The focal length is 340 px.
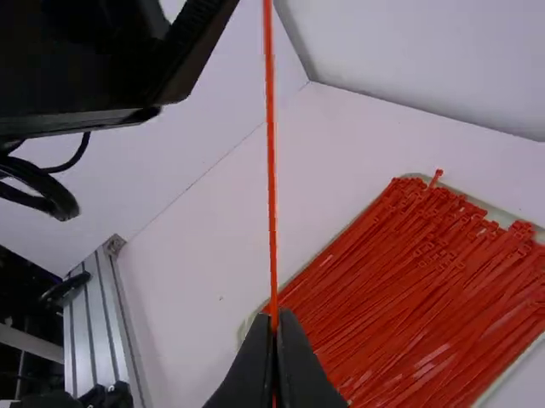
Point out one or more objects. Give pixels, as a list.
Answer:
- strap [270,170]

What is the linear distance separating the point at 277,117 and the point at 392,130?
12.45 inches

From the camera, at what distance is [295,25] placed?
2.603 feet

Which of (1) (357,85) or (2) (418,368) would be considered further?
(1) (357,85)

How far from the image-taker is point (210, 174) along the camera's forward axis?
80.7 centimetres

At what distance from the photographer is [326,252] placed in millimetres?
502

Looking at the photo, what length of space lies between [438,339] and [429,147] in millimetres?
315

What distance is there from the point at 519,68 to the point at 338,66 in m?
0.398

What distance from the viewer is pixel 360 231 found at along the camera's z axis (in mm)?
491

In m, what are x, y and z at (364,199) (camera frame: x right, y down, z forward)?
(0.146, -0.014, 0.540)

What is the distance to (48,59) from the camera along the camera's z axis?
8.5 centimetres

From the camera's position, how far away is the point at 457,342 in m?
0.350

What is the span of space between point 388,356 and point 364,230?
17.7 centimetres

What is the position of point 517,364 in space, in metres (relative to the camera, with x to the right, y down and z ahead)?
(0.235, 0.151, 0.320)

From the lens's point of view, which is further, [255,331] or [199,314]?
[199,314]

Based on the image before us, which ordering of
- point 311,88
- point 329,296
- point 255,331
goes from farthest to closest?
point 311,88
point 329,296
point 255,331

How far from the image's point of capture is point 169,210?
0.798 metres

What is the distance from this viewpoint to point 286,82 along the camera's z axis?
2.728 feet
